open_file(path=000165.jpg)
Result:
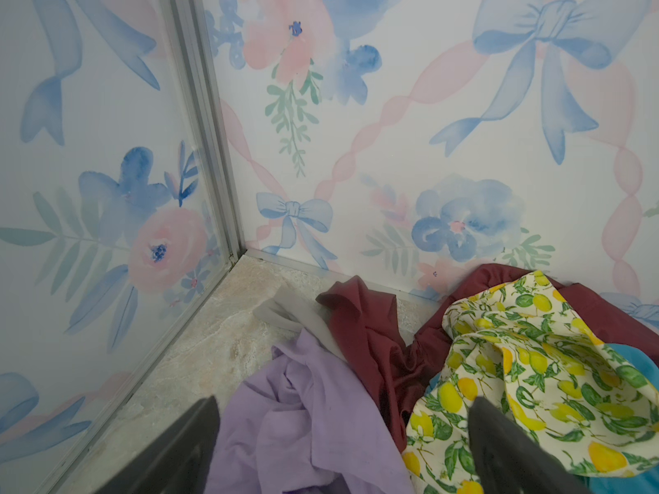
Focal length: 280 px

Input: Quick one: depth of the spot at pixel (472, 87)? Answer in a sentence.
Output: The range from the camera to the spot at pixel (472, 87) is 0.311 meters.
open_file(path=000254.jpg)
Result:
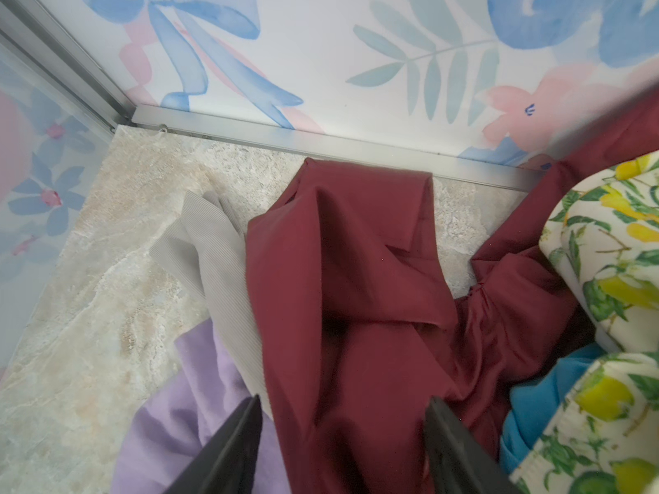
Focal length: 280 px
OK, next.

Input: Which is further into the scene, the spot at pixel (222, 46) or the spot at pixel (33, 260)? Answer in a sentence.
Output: In terms of distance to the camera, between the spot at pixel (222, 46) and the spot at pixel (33, 260) the larger belongs to the spot at pixel (33, 260).
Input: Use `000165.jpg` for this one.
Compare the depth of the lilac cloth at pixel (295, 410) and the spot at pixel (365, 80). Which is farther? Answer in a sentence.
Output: As for the lilac cloth at pixel (295, 410) and the spot at pixel (365, 80), the farther away is the spot at pixel (365, 80).
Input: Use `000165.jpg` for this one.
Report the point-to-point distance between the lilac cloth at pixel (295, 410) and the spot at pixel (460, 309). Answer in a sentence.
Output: Measured in 3D, the distance from the lilac cloth at pixel (295, 410) to the spot at pixel (460, 309) is 0.249 meters.
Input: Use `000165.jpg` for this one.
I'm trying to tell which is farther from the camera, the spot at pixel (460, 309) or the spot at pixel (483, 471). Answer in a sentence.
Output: Comparing how far the spot at pixel (460, 309) and the spot at pixel (483, 471) are from the camera, the farther is the spot at pixel (460, 309).
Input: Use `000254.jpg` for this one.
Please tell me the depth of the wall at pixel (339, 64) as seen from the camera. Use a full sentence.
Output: The camera's distance to the wall at pixel (339, 64) comes out to 0.203 meters.
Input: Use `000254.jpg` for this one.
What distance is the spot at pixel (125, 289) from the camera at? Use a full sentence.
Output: The camera's distance to the spot at pixel (125, 289) comes out to 0.230 meters.
